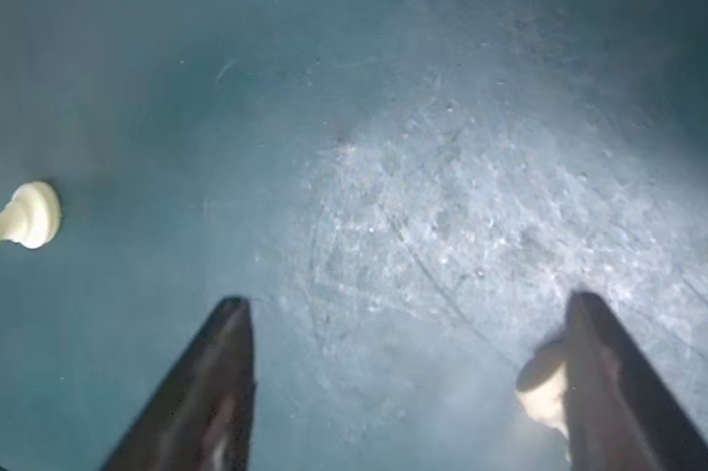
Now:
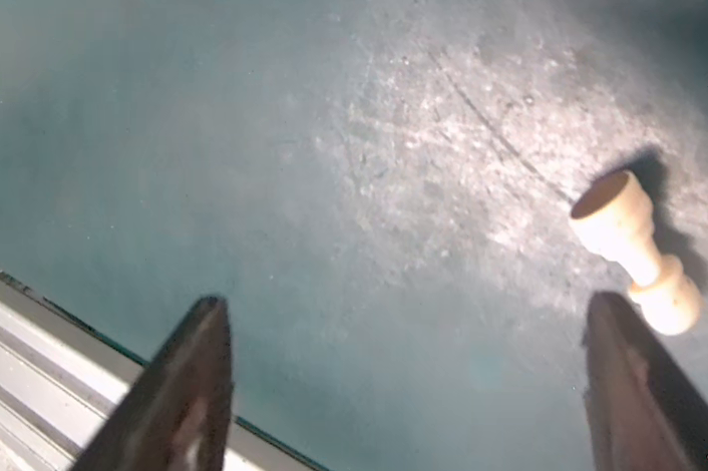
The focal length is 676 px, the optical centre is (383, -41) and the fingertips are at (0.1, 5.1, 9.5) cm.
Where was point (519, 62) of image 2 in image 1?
[473, 238]
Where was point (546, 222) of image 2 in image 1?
[495, 387]
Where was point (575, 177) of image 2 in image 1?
[520, 346]
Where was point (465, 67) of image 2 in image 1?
[424, 239]
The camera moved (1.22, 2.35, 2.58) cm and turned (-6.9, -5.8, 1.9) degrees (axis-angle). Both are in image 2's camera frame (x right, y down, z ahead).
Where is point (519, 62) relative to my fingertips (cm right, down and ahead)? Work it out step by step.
Match in image 1: (473, 238)
Lens distortion: small, but non-square pixels can throw off triangulation
Depth ≈ 15.3 cm
Right of the camera = (x − centre x) × depth ÷ focal length = (519 − 383) × 15.3 ÷ 676 = 3.1 cm
Down from the camera = (y − centre y) × depth ÷ focal length = (62 − (-41)) × 15.3 ÷ 676 = 2.3 cm
Offset = (right, down, depth) − fingertips = (3.1, 2.3, 15.3) − (0.1, 5.1, 9.5) = (3.0, -2.8, 5.8) cm
Between the fingers? no
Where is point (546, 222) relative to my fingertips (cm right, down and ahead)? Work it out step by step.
Match in image 1: (495, 387)
Lens distortion: small, but non-square pixels can throw off triangulation
Depth ≈ 15.4 cm
Right of the camera ≈ 3.7 cm
Down from the camera ≈ 5.6 cm
Offset = (right, down, depth) − fingertips = (3.7, 5.6, 15.4) − (0.1, 5.1, 9.5) = (3.6, 0.5, 5.9) cm
Between the fingers? no
